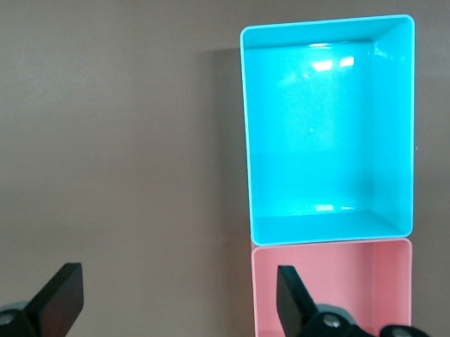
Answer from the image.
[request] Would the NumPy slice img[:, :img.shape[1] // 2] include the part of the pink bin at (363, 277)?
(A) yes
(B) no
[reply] B
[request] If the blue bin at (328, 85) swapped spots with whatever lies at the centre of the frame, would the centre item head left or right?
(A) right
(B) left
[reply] A
